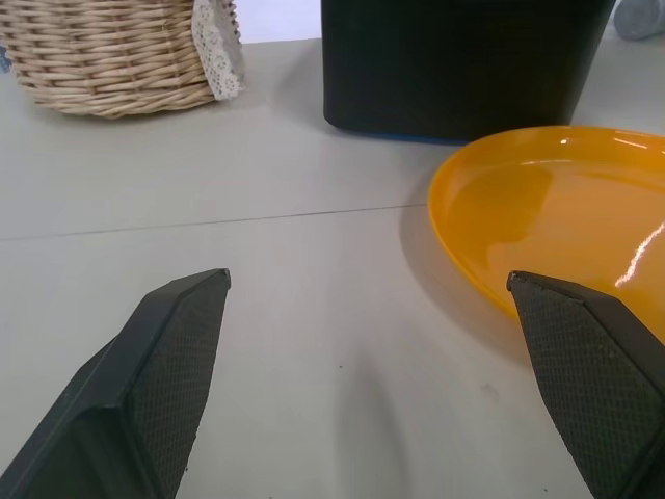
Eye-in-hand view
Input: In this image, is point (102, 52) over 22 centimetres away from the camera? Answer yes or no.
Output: Yes
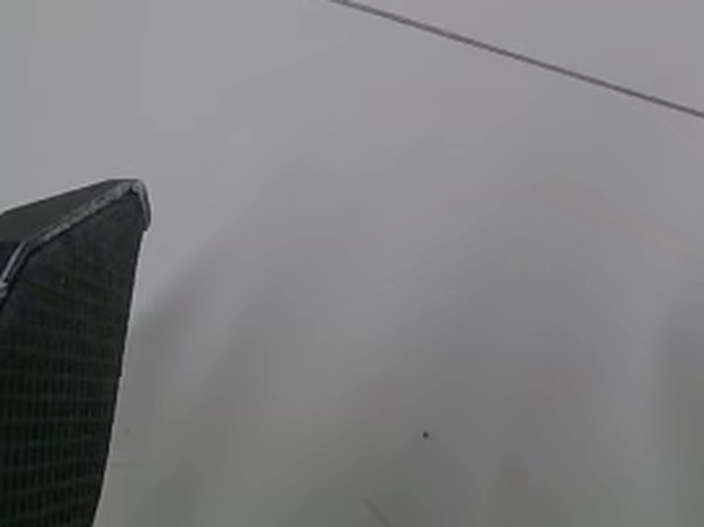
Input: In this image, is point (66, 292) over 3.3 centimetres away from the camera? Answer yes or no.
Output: Yes
